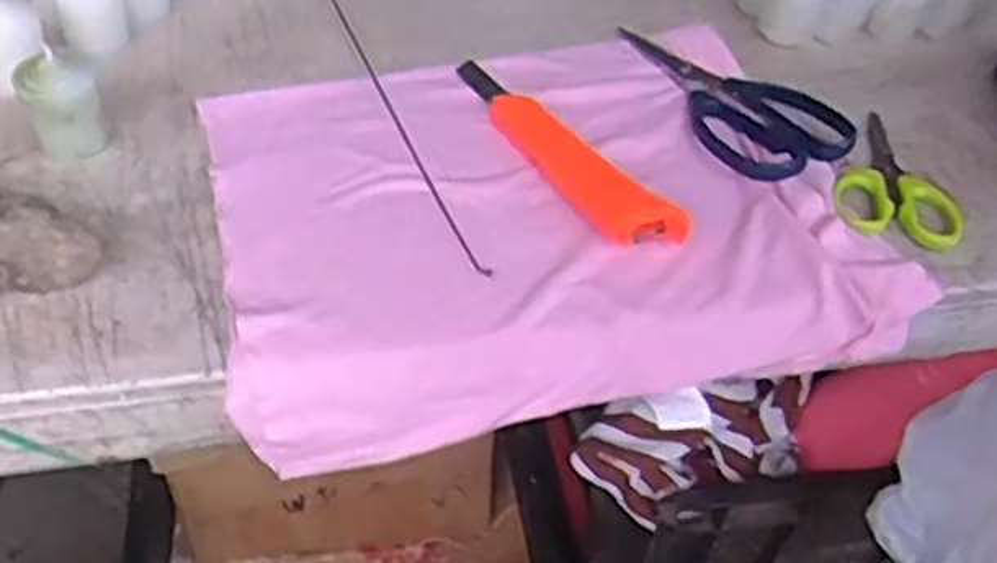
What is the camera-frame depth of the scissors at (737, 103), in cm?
58.0
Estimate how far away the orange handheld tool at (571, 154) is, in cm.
53.0
